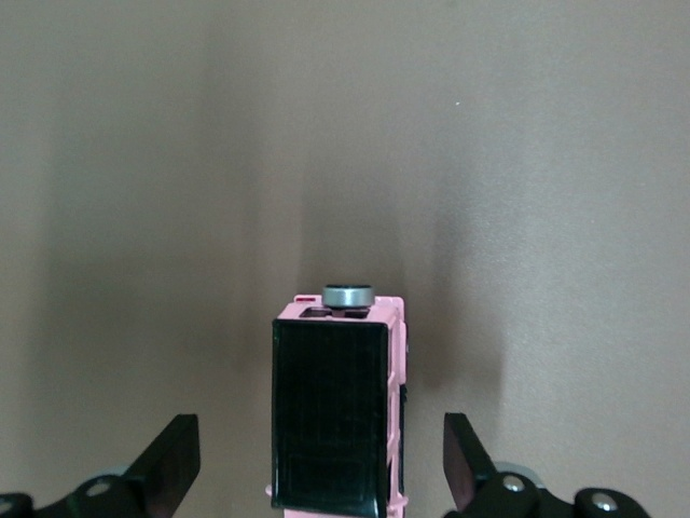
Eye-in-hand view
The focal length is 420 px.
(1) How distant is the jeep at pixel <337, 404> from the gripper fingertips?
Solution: 28 mm
